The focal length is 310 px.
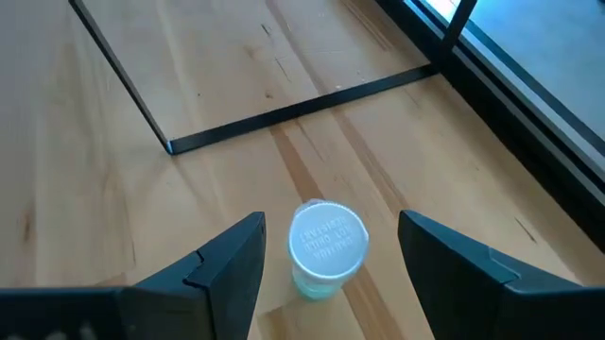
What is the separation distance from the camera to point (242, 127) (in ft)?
0.643

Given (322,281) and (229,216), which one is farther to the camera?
(229,216)

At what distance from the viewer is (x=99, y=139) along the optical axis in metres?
0.187

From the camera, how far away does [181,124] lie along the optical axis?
0.196m

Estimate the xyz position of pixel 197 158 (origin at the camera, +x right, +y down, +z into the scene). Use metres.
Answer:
(-0.067, -0.007, 0.184)

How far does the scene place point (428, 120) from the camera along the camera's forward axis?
0.209 metres

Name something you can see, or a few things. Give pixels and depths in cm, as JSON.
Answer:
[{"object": "upright blue bottle", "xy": [325, 247], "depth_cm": 9.7}]

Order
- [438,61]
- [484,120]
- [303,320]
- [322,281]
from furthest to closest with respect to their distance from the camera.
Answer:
[438,61] > [484,120] > [303,320] > [322,281]

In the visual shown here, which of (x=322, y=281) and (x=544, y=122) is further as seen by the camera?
(x=544, y=122)

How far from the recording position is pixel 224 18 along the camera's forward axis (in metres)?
0.254

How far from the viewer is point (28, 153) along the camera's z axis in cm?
17.9

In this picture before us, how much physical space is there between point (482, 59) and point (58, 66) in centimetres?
30.2

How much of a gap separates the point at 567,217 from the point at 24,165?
317 mm

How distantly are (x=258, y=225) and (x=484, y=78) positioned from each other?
19.2 cm

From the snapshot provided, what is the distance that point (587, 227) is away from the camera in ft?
0.558

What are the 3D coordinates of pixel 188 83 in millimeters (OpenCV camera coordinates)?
(-85, -61, 214)

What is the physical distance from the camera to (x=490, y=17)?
3.330 ft

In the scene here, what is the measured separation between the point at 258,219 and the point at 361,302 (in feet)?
0.270
